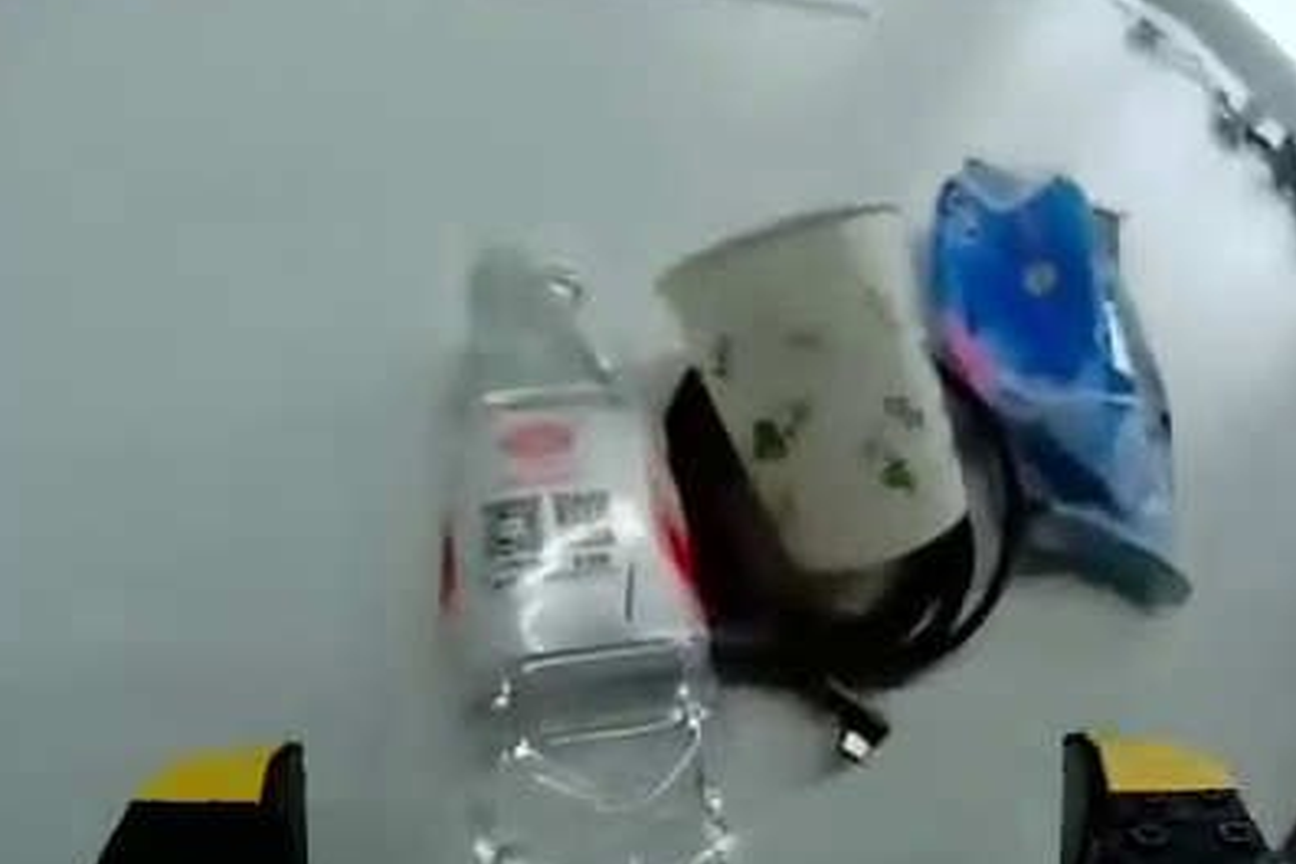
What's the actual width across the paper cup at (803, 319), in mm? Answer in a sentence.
The real width of the paper cup at (803, 319) is roughly 51 mm.

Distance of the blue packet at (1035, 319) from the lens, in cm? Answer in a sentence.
The z-distance from the camera to the blue packet at (1035, 319) is 23.9 cm.

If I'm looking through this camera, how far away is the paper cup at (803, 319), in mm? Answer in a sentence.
From the lens, the paper cup at (803, 319) is about 148 mm away.

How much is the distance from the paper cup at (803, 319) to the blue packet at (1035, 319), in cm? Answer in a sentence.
distance from the paper cup at (803, 319) to the blue packet at (1035, 319) is roughly 14.8 cm

